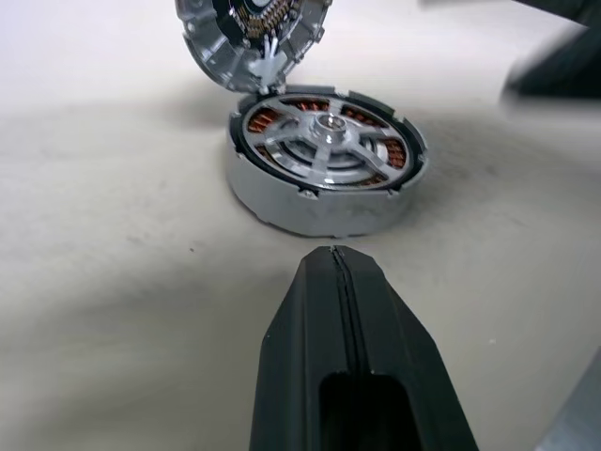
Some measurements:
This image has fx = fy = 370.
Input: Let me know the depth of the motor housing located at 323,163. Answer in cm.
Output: 16.7 cm
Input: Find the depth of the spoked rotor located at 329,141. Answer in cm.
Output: 17.6 cm
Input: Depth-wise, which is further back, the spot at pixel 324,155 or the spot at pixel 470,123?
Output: the spot at pixel 470,123
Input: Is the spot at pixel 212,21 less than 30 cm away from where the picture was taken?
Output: yes
